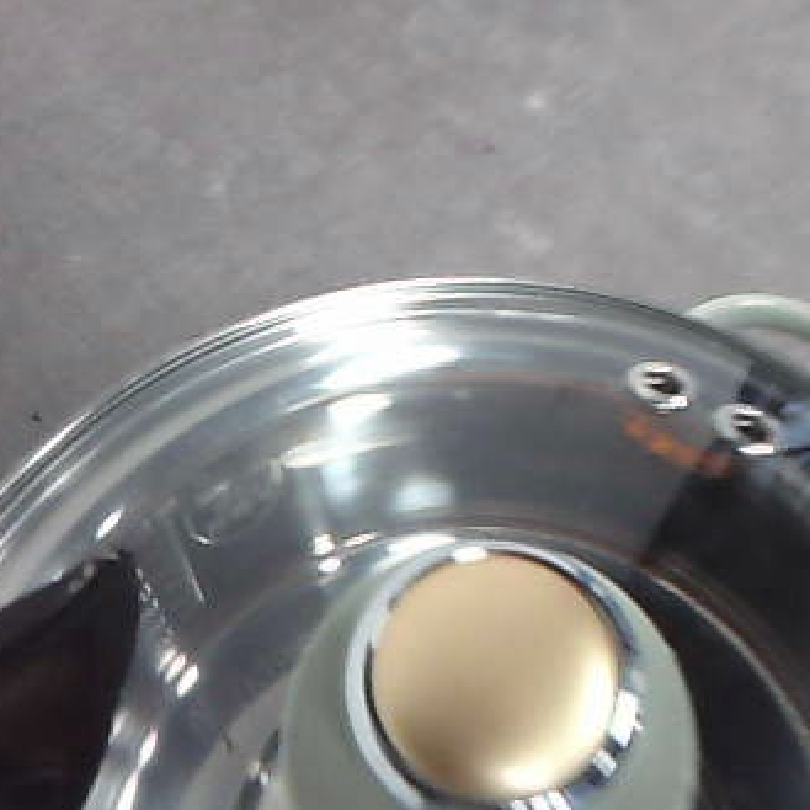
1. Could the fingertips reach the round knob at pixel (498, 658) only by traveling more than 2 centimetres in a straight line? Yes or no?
Yes
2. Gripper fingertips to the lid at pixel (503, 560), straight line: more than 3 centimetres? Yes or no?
Yes
